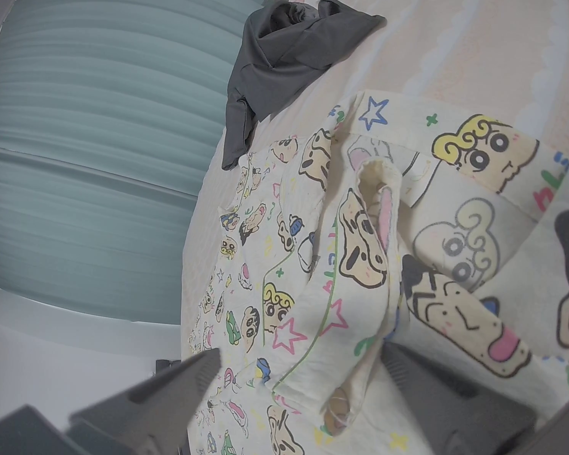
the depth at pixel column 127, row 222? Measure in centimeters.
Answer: about 138.7 centimeters
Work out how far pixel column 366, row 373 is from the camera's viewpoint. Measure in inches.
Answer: about 3.0 inches
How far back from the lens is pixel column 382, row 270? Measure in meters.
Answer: about 0.090 meters
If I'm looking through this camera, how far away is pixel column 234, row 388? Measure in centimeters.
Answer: about 19.0 centimeters
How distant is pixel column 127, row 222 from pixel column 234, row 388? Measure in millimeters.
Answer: about 1734 millimeters
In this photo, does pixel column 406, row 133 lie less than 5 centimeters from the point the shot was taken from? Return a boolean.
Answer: false
